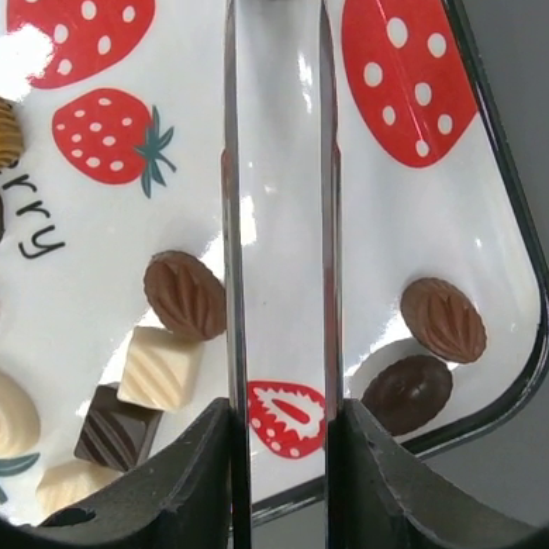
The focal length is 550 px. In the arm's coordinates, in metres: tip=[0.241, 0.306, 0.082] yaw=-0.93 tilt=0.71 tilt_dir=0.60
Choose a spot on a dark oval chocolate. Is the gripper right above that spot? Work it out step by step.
Dark oval chocolate: pixel (407, 394)
Going straight down, the gripper lands at: (284, 361)
Offset right in the picture ≈ 0.044 m
Offset up in the picture ≈ -0.009 m
Picture right, in the arm's axes = (cos(yaw), sin(yaw)) = (cos(-0.93), sin(-0.93)) = (0.598, -0.802)
Picture up, in the arm's axes = (-sin(yaw), cos(yaw)) = (0.802, 0.598)
Move = offset right * picture right + offset up * picture up = 0.044 * (0.598, -0.802) + (-0.009) * (0.802, 0.598) = (0.019, -0.041) m
Goal = tip + move = (0.241, 0.306) + (0.019, -0.041) = (0.260, 0.265) m
Distance to move = sqrt(0.019^2 + (-0.041)^2) = 0.045 m
Lined up (within 0.02 m)? 0.045 >= 0.02, so no
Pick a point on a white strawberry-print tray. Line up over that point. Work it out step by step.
White strawberry-print tray: pixel (110, 76)
Going straight down, the gripper lands at: (284, 361)
Offset right in the picture ≈ -0.060 m
Offset up in the picture ≈ 0.101 m
Picture right, in the arm's axes = (cos(yaw), sin(yaw)) = (cos(-0.93), sin(-0.93)) = (0.598, -0.802)
Picture up, in the arm's axes = (-sin(yaw), cos(yaw)) = (0.802, 0.598)
Move = offset right * picture right + offset up * picture up = -0.060 * (0.598, -0.802) + 0.101 * (0.802, 0.598) = (0.045, 0.109) m
Goal = tip + move = (0.241, 0.306) + (0.045, 0.109) = (0.286, 0.415) m
Distance to move = sqrt(0.045^2 + 0.109^2) = 0.118 m
Lined up before the move (within 0.02 m)? 0.118 >= 0.02, so no
